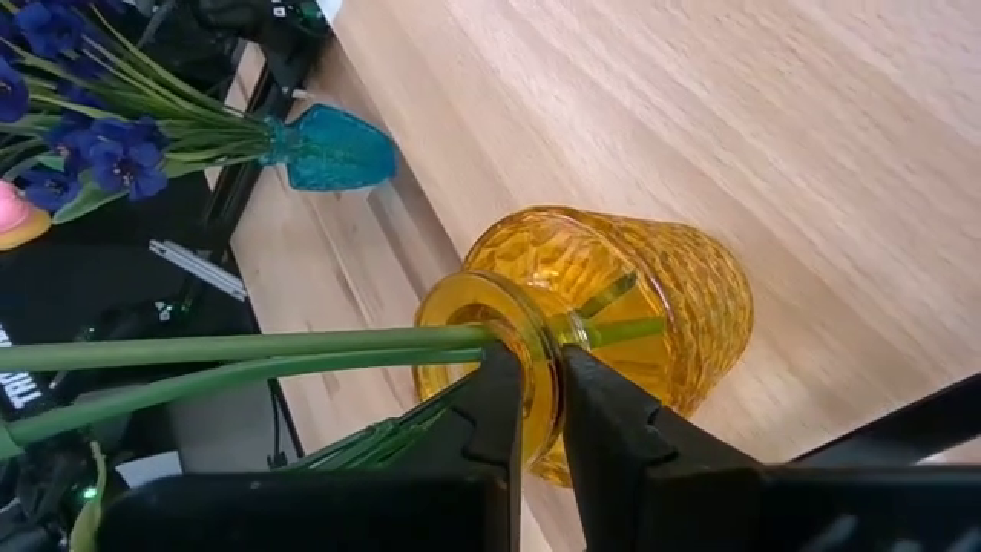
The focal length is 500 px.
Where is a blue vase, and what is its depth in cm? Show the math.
Pixel: (334, 152)
Edge pixels: (328, 106), (328, 190)
Apparent span = 190 - 106 = 84 px
Real span: about 8.2 cm
Distance = focal length * real span / apparent span = 500 * 8.2 / 84 = 48.8 cm
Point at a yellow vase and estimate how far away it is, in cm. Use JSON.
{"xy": [621, 285], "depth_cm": 12.8}
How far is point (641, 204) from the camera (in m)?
0.198
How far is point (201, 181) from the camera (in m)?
0.819
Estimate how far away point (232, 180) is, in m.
0.753
